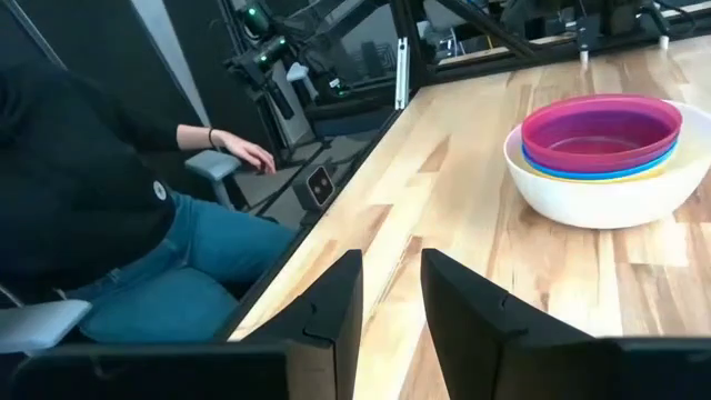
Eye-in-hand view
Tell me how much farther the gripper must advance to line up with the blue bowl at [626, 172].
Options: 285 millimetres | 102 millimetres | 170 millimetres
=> 170 millimetres
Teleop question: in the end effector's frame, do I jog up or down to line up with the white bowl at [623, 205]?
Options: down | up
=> down
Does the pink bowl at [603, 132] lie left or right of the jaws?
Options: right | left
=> right
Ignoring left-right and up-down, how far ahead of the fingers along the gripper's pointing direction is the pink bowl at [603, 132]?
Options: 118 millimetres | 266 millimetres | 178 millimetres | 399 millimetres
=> 266 millimetres
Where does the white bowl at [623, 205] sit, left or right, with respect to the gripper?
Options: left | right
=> right
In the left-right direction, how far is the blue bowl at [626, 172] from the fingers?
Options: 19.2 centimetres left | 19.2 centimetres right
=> 19.2 centimetres right
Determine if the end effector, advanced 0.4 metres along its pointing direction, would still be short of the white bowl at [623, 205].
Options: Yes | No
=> No
